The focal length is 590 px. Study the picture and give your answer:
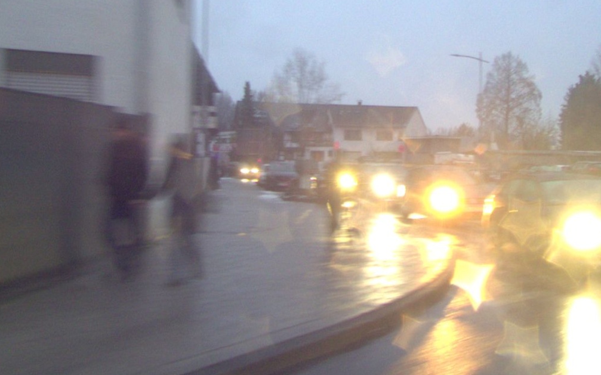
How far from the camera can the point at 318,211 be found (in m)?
9.06

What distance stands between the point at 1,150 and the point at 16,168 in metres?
0.27

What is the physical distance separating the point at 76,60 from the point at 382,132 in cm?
7070

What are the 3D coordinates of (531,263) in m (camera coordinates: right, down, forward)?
(3.65, 1.15, 9.39)

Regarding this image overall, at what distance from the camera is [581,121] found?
32628 millimetres

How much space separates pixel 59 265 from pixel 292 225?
753cm

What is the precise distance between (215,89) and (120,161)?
3105 cm

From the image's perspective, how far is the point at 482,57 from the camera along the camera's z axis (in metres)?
38.3

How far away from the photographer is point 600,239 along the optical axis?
26.8 ft

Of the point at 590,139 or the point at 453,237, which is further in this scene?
the point at 590,139

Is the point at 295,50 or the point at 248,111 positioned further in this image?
the point at 248,111

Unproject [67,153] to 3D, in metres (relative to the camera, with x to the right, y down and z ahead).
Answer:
(-2.64, -0.38, 6.70)

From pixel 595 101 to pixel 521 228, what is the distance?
26270 mm

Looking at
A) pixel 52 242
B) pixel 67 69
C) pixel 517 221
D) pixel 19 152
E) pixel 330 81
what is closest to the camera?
pixel 19 152

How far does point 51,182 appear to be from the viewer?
6.51 meters

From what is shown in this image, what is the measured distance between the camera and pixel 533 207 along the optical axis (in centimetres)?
970

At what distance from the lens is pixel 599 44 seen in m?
32.3

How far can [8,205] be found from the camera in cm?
580

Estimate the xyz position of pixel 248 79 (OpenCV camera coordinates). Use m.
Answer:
(-6.86, -13.79, 78.24)

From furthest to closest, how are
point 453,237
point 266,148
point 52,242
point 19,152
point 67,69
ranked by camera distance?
point 266,148 > point 453,237 > point 67,69 > point 52,242 > point 19,152

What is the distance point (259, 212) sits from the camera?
17684 millimetres

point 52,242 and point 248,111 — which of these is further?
point 248,111

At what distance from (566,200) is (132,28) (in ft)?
24.1
